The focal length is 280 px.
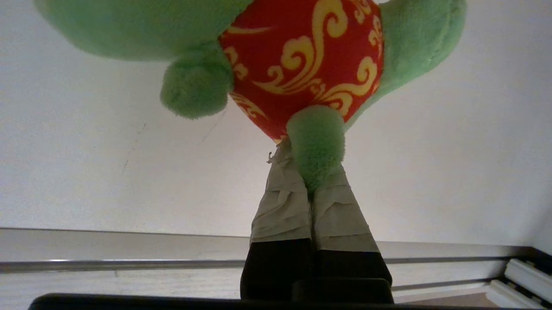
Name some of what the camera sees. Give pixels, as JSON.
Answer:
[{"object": "green plush toy", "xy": [302, 56]}]

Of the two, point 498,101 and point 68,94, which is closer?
point 68,94

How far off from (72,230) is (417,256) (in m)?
0.401

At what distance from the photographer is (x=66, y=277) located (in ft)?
0.660

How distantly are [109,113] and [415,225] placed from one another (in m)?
0.366

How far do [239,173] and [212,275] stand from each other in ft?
0.332

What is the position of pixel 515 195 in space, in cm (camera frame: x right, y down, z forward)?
(40.3, 6.2, 46.7)

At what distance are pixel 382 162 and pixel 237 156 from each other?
0.167m

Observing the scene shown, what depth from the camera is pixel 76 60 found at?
16.6cm

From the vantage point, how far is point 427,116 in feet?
1.046

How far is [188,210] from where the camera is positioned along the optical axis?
22.6cm

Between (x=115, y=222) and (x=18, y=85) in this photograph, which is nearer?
(x=18, y=85)

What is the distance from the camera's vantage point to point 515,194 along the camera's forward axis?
1.524 feet

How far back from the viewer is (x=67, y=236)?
19.4 centimetres

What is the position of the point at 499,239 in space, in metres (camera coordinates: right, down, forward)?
(0.392, 0.142, 0.487)

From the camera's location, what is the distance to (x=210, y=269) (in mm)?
253

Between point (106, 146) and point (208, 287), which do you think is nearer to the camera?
point (106, 146)

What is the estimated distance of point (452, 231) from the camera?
41.5 cm
